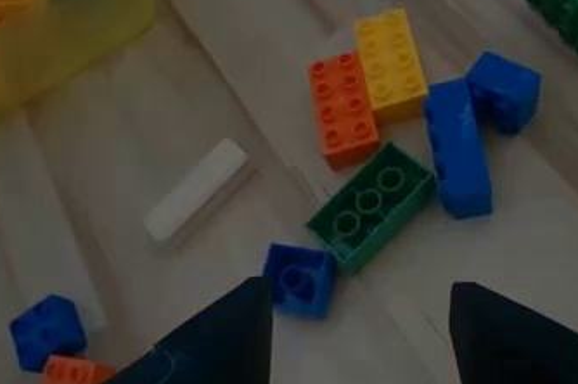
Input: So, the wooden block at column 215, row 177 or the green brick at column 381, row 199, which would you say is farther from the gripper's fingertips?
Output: wooden block
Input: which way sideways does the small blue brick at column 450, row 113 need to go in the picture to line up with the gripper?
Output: left
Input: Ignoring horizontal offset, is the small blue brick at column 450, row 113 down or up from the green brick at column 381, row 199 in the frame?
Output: up
